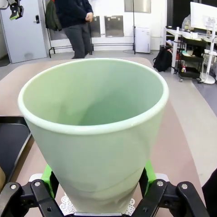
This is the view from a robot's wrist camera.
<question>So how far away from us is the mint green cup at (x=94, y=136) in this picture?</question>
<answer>5.9 cm</answer>
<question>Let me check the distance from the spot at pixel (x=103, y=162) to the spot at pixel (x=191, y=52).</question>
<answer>278.7 cm</answer>
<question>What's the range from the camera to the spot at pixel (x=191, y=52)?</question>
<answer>232.5 cm</answer>
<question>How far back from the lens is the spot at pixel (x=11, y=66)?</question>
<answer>352.3 cm</answer>
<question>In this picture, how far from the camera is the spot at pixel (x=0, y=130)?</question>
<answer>30.7 cm</answer>
